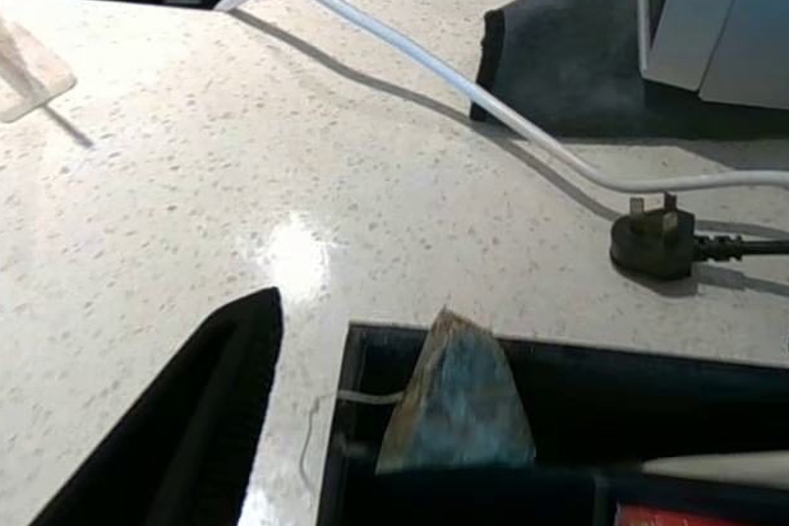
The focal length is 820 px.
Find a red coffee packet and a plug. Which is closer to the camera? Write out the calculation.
Red coffee packet: pixel (641, 521), depth: about 26.3 cm
Plug: pixel (653, 234), depth: about 37.9 cm
Compare the depths: 26.3 < 37.9
Answer: red coffee packet
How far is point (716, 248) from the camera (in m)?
0.38
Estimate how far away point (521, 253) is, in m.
0.40
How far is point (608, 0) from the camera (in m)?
0.45
